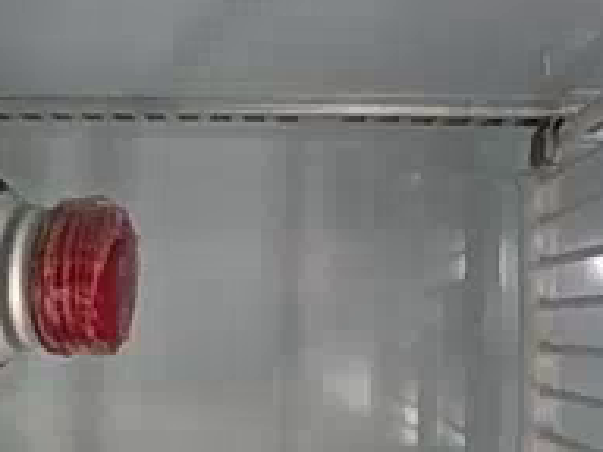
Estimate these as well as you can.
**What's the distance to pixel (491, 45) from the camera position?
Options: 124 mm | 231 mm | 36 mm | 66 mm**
231 mm

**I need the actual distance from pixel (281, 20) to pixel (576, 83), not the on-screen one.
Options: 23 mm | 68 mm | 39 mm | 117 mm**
117 mm

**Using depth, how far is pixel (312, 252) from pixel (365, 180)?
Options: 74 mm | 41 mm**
41 mm

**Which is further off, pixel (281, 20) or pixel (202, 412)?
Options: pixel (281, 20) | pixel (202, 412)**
pixel (202, 412)

